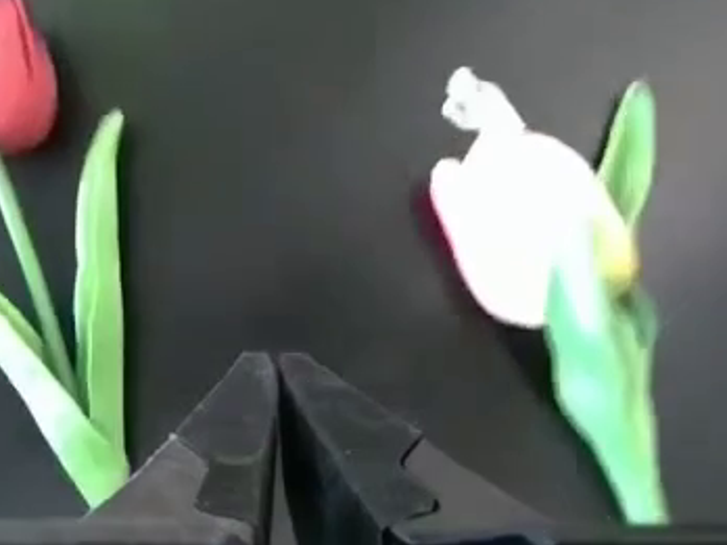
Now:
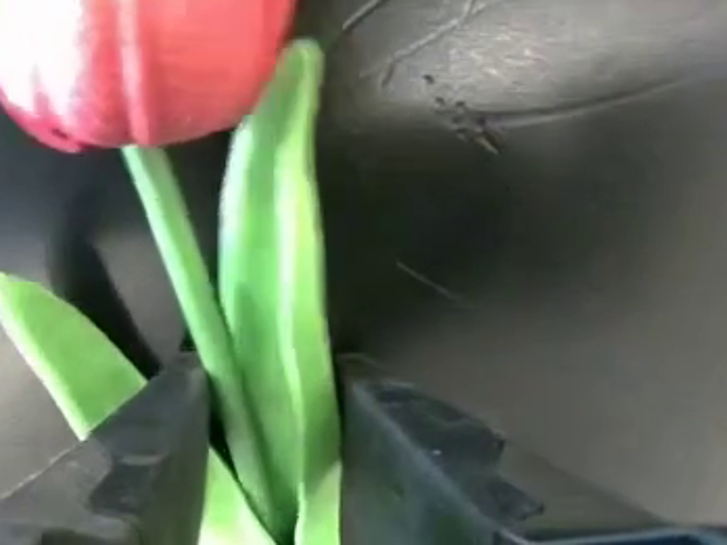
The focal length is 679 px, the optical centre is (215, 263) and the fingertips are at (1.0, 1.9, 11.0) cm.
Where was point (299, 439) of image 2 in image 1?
[90, 339]
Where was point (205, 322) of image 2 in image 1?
[26, 255]
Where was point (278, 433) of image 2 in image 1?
[82, 337]
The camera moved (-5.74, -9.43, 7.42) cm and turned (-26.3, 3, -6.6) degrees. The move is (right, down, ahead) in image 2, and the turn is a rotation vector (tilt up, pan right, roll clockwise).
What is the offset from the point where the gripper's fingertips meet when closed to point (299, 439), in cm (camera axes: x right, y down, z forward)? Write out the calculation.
In image 1: (90, 339)
Lens distortion: small
Corrected for the turn = (90, 339) rotated by (26.3, -3, 6.6) degrees = (54, -2)
Shift in y = -2 - 439 = -441 px
Pixels from centre = -2 - 263 = -265 px
Depth = (focal length × move down - pixels from centre × move ahead) / shift = (679 × (-9.43) - (-265) × 7.42) / (-441) = (-6402.97 - (-1966.3)) / (-441) = -4436.67 / (-441) = 10.1 cm
Right of the camera = (x - centre x) × depth / focal length = (299 - 215) × 10.1 / 679 = 1.2 cm
Down from the camera = (y - centre y) × depth / focal length = (439 - 263) × 10.1 / 679 = 2.6 cm
From the fingertips = (right, down, depth) - fingertips = (1.2, 2.6, 10.1) - (1.0, 1.9, 11.0) = (0.2, 0.7, -0.9) cm
Between the fingers? yes
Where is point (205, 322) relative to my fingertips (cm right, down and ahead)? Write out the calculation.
In image 1: (26, 255)
Lens distortion: small
Corrected for the turn = (26, 255) rotated by (26.3, -3, 6.6) degrees = (-19, -114)
Shift in y = -114 - 322 = -436 px
Pixels from centre = -114 - 263 = -377 px
Depth = (focal length × move down - pixels from centre × move ahead) / shift = (679 × (-9.43) - (-377) × 7.42) / (-436) = (-6402.97 - (-2797.34)) / (-436) = -3605.63 / (-436) = 8.3 cm
Right of the camera = (x - centre x) × depth / focal length = (205 - 215) × 8.3 / 679 = -0.1 cm
Down from the camera = (y - centre y) × depth / focal length = (322 - 263) × 8.3 / 679 = 0.7 cm
From the fingertips = (right, down, depth) - fingertips = (-0.1, 0.7, 8.3) - (1.0, 1.9, 11.0) = (-1.1, -1.2, -2.7) cm
Between the fingers? no
